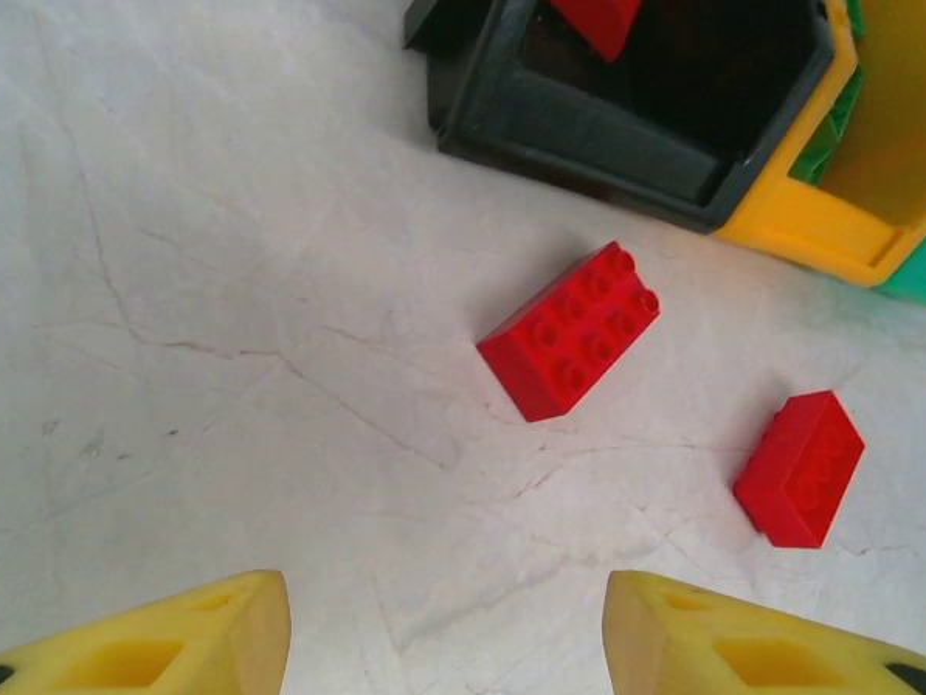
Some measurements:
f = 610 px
Prompt: The studs-up red brick seen at (552, 349) moves left: farther from gripper?
Response: No.

Prompt: i want the orange bin seen at (852, 225) where the studs-up red brick seen at (552, 349) is. how far left/right, up/down and forward/back in camera terms? Report lengths in inches.
Response: Left 5.8 in, down 2.3 in and back 3.1 in.

